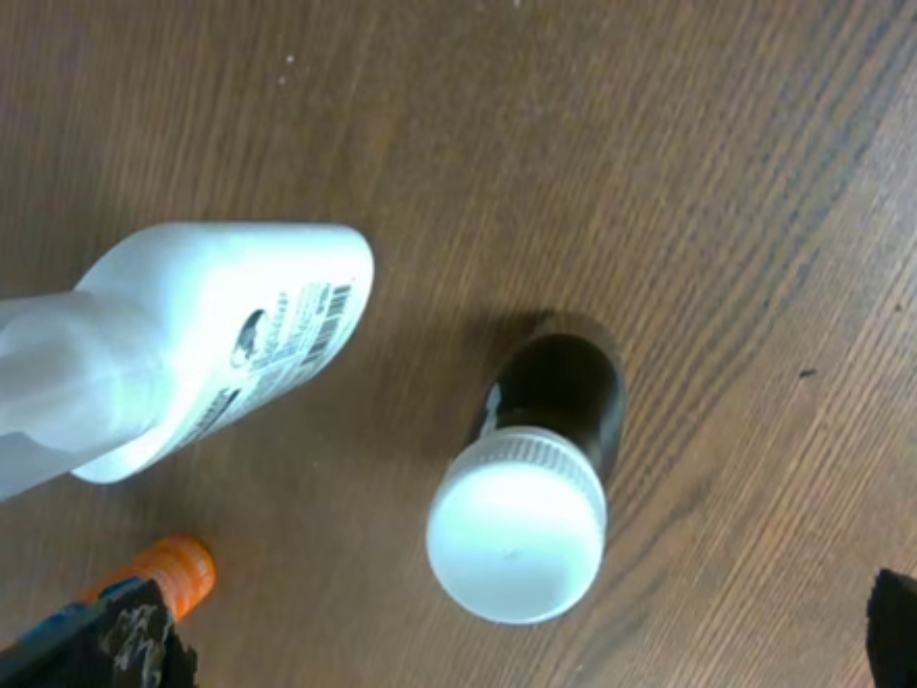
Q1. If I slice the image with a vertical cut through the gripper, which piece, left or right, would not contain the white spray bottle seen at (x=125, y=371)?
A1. right

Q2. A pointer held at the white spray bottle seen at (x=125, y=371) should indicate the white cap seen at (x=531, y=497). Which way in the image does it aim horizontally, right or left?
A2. right

